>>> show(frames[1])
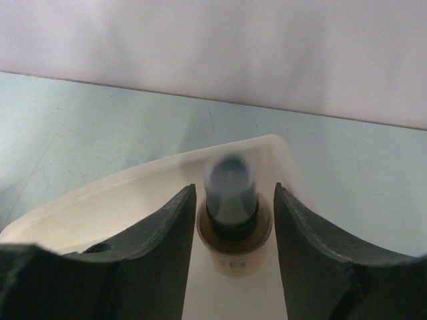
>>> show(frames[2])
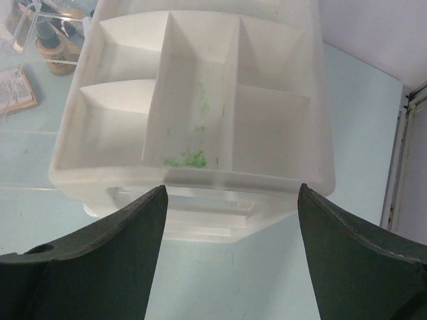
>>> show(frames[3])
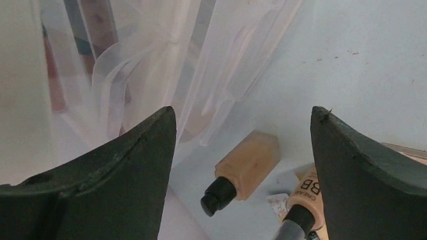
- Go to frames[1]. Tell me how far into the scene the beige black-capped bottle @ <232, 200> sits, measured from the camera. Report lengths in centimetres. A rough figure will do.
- approximately 11 cm
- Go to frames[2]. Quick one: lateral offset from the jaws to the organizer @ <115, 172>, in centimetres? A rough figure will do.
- 6 cm left
